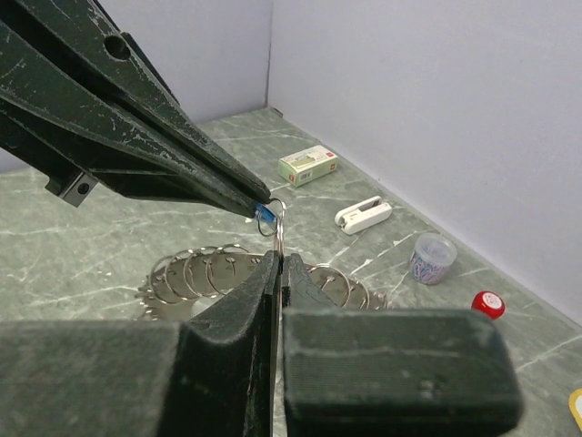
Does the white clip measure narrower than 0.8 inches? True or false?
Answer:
False
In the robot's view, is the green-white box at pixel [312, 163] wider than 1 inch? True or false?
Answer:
True
